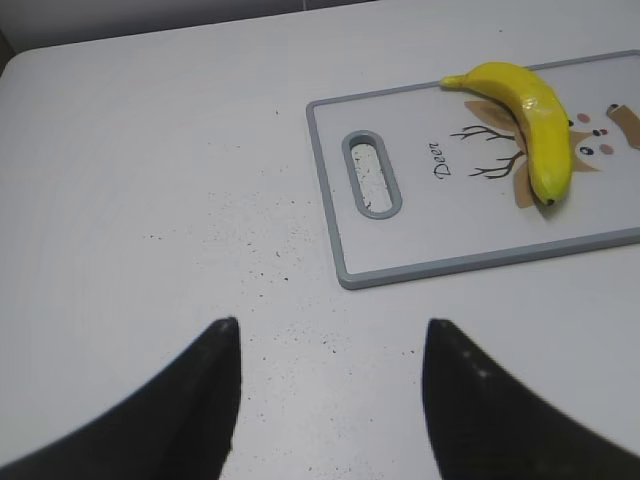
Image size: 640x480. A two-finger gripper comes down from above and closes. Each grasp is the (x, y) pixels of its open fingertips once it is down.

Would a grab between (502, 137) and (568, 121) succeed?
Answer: Yes

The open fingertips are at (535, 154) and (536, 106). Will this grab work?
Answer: No

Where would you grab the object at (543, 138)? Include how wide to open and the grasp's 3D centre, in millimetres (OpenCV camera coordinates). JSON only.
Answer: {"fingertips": [[497, 137], [571, 117]], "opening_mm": 73, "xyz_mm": [195, -87, 451]}

